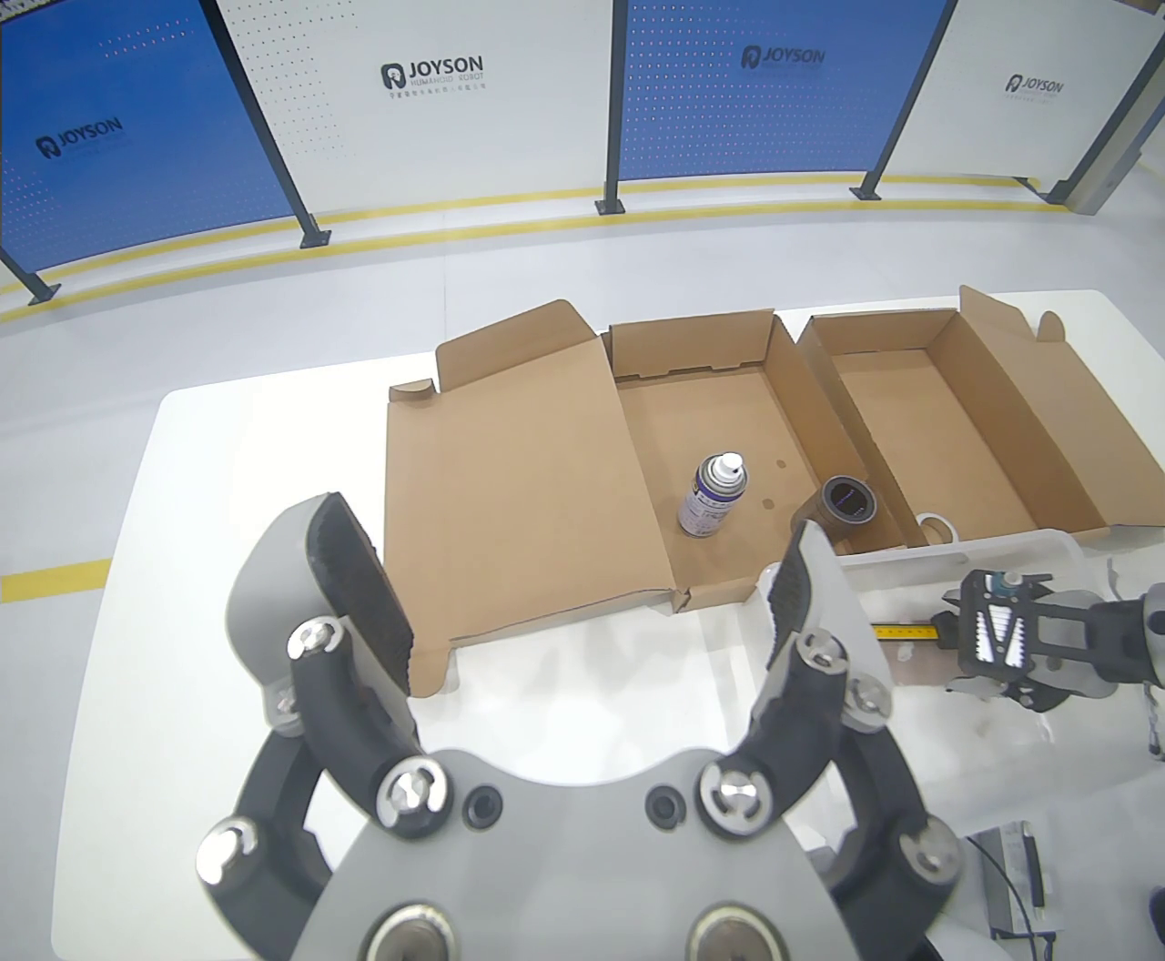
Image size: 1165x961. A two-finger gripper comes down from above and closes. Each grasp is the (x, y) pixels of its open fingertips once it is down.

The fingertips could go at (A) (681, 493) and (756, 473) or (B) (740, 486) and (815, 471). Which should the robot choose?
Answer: A

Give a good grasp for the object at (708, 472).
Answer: [[683, 473], [755, 497]]

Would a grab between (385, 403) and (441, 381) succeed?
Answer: No

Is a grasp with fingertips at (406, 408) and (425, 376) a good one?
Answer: Yes

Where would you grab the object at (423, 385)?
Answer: [[414, 412], [422, 371]]

